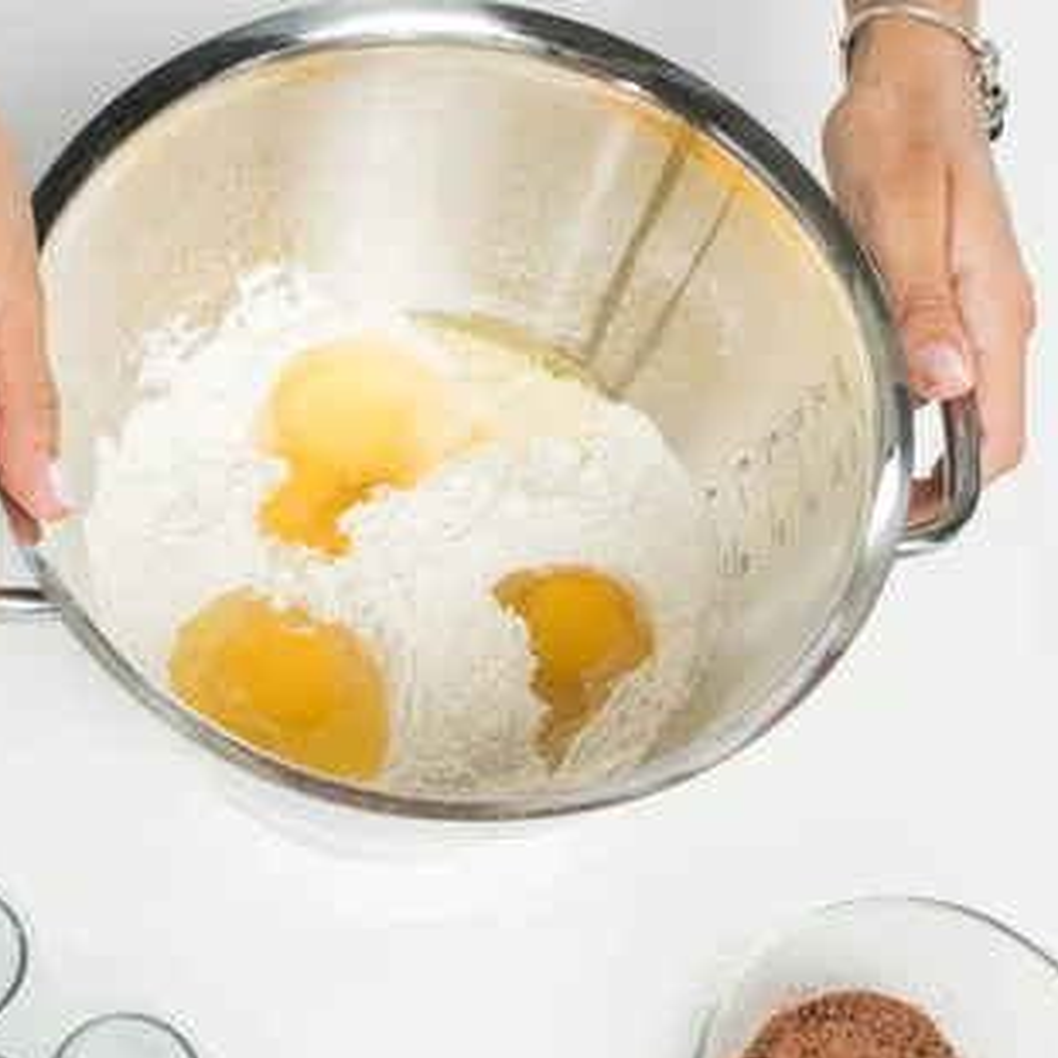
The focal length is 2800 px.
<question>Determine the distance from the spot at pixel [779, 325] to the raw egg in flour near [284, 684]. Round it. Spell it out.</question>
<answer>seventeen centimetres</answer>
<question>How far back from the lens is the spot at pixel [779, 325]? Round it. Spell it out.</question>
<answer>seventy-nine centimetres</answer>
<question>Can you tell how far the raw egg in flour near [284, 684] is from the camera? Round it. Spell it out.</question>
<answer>eighty centimetres</answer>
